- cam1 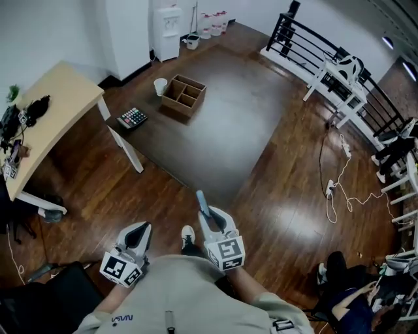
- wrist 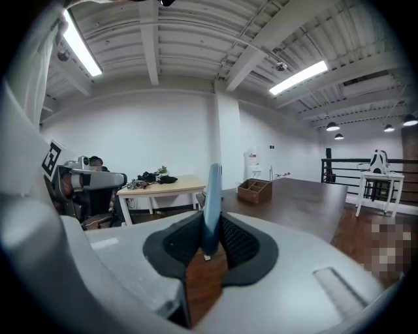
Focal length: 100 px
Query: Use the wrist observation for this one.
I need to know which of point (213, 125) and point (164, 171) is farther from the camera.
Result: point (213, 125)
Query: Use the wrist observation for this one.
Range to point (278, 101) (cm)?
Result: around 244 centimetres
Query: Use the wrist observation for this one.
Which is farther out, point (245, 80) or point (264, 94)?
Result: point (264, 94)
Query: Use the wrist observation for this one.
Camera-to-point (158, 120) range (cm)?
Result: around 175 centimetres
